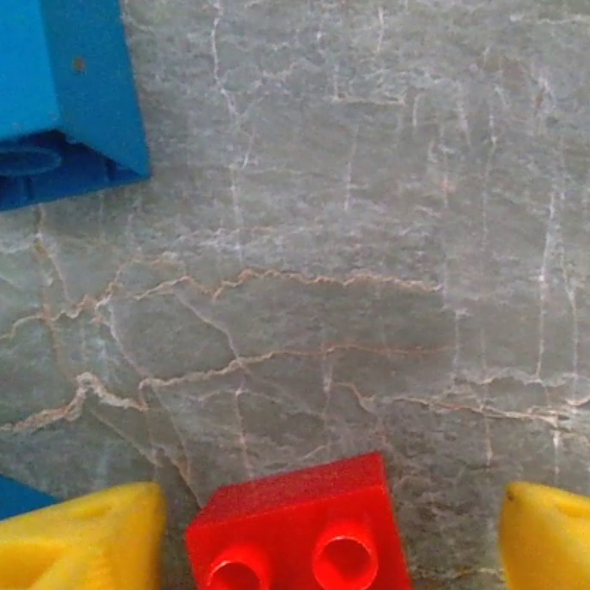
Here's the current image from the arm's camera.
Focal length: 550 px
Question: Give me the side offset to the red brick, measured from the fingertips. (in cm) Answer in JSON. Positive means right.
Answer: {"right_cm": -0.4}

